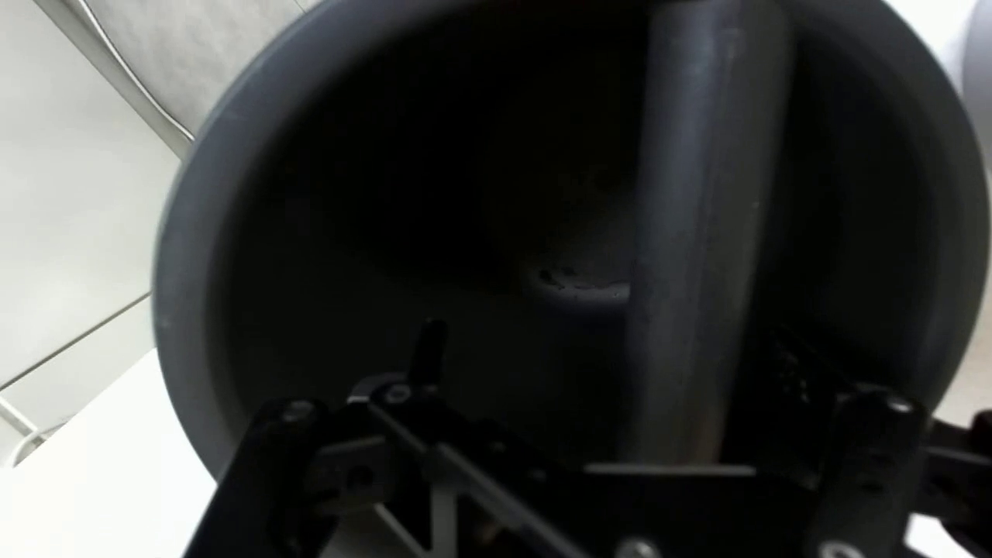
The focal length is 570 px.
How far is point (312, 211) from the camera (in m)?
0.138
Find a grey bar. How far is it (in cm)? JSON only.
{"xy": [701, 233], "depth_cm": 11.3}
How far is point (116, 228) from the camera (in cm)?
102.0
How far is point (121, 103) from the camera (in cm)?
117.7
